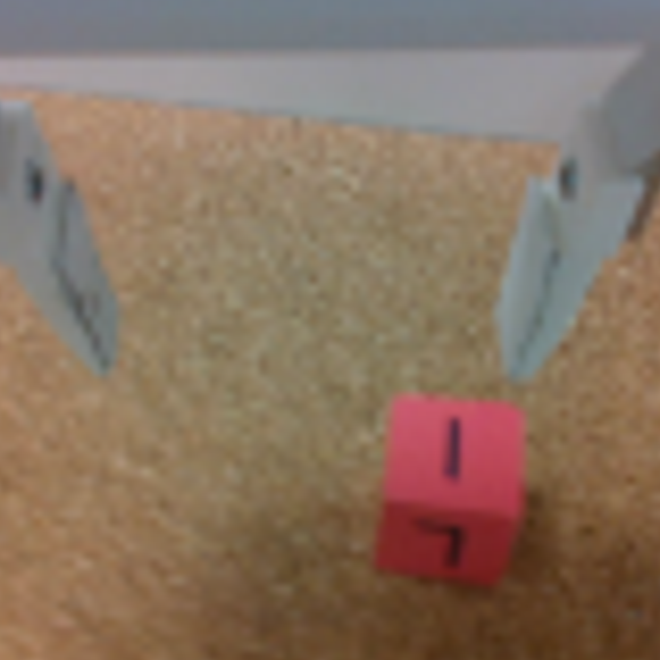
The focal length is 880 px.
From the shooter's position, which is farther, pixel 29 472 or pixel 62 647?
pixel 29 472

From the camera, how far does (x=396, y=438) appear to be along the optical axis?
0.229 metres

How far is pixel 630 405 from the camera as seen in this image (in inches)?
11.07

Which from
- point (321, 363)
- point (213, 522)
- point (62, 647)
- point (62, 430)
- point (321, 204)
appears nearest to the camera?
point (62, 647)

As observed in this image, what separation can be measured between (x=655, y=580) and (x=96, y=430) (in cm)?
16.7

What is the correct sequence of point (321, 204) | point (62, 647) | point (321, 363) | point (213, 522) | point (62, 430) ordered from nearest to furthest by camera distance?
point (62, 647)
point (213, 522)
point (62, 430)
point (321, 363)
point (321, 204)

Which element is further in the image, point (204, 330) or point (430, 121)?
point (430, 121)

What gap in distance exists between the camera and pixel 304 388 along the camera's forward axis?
28.4cm

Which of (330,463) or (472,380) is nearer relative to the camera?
(330,463)

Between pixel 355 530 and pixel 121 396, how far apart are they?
3.44 inches

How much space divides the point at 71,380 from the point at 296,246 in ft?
0.319

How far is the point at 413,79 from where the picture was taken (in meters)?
0.366

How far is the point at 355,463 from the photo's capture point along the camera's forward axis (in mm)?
265

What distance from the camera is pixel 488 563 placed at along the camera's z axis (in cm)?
22.8

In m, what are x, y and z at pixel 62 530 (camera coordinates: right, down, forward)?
(-0.075, 0.056, 0.248)

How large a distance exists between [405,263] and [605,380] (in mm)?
83

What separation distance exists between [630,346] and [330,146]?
151mm

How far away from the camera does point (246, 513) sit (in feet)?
0.829

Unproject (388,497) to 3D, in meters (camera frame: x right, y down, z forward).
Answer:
(0.015, 0.042, 0.218)

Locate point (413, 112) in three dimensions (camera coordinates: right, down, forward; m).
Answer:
(0.036, -0.093, 0.377)

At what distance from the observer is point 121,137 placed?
37.3 centimetres

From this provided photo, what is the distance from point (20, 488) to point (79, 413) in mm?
30

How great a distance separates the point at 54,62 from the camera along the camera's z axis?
387 mm
